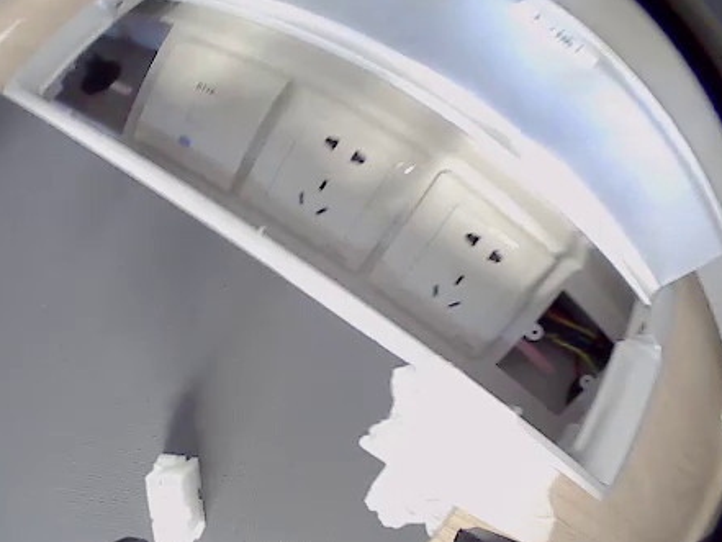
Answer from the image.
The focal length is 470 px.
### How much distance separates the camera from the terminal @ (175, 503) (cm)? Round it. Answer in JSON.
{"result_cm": 10}

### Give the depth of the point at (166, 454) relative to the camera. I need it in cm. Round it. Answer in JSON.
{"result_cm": 12}

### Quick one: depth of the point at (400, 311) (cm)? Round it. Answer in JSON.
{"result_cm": 27}

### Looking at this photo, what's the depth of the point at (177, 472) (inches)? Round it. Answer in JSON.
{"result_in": 4}

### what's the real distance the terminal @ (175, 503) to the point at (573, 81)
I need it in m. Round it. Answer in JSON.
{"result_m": 0.18}

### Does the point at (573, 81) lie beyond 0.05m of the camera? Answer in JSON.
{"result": true}

